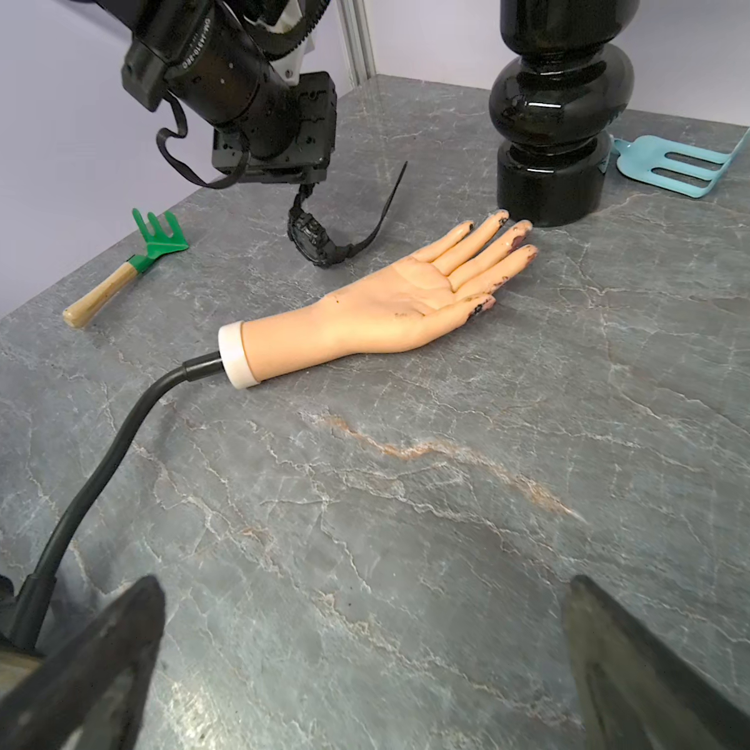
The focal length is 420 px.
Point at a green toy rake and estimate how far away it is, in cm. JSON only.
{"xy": [154, 250], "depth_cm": 50.1}
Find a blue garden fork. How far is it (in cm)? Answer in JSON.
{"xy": [677, 165], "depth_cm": 37.2}
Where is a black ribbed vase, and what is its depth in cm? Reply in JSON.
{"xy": [554, 129], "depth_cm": 31.5}
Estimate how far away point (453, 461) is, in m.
0.26
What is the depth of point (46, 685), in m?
0.06
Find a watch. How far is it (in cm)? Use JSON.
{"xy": [314, 240], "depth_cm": 37.1}
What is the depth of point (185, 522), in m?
0.28
